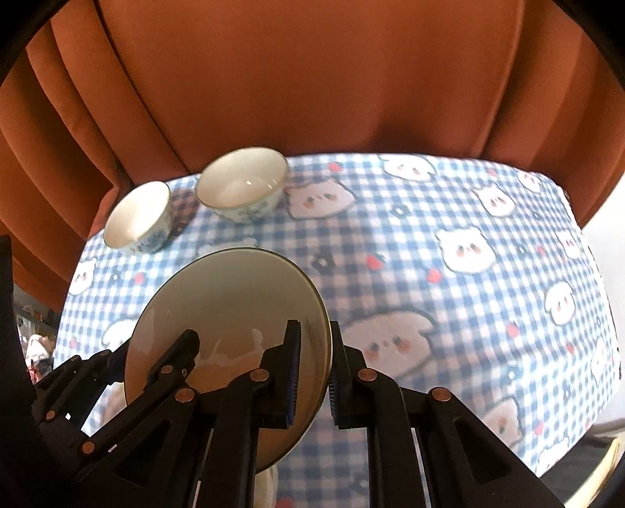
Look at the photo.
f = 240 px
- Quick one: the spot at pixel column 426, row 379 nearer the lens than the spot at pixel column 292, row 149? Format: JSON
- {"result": true}
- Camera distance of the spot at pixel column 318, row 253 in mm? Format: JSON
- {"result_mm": 298}
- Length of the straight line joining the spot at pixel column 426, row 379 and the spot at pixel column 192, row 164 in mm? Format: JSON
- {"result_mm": 496}
